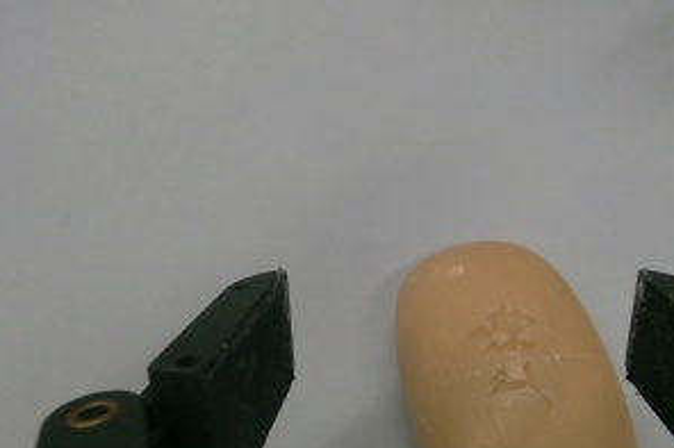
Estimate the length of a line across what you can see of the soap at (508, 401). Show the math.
Physical size ≈ 5.6 cm
Edges: (414, 428), (613, 373)
Size in the image = sqrt((613 - 414)^2 + (428 - 373)^2) = 206 px
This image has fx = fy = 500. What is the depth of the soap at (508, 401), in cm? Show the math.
Depth = focal length * physical size / size in the image = 500 * 5.6 / 206 = 13.6 cm
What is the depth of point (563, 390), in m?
0.127
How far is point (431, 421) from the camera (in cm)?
12.9
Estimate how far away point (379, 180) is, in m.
0.201
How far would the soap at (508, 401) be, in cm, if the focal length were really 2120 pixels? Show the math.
Depth = focal length * physical size / size in the image = 2120 * 5.6 / 206 = 57.6 cm
